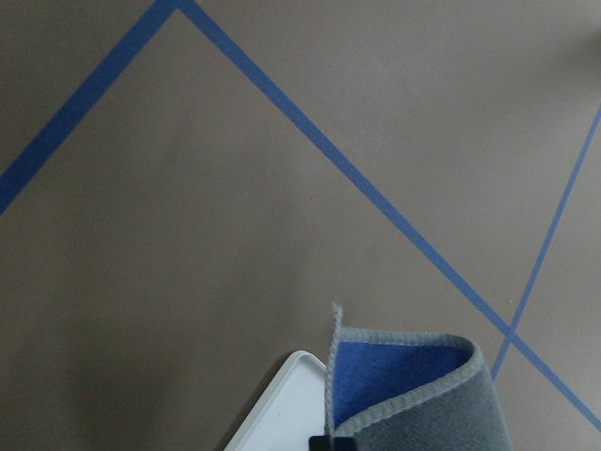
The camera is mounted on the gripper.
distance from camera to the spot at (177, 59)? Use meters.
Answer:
0.236
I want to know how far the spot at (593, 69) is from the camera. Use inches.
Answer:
19.1
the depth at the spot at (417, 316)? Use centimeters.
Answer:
34.7
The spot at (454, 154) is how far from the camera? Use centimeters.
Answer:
36.2
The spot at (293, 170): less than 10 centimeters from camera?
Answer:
nope
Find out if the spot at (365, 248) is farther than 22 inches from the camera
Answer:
nope
